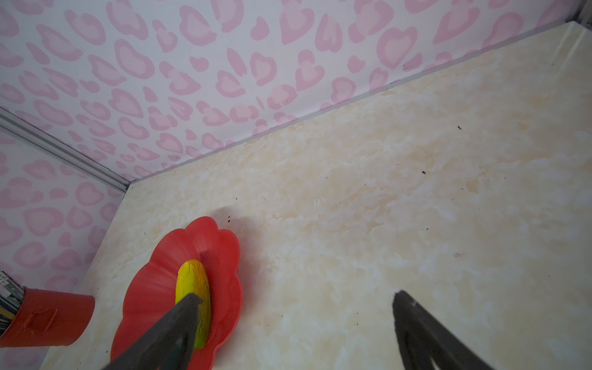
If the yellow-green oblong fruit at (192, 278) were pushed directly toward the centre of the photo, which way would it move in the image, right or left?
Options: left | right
right
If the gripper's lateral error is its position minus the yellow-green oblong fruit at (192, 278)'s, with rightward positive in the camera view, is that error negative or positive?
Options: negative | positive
positive
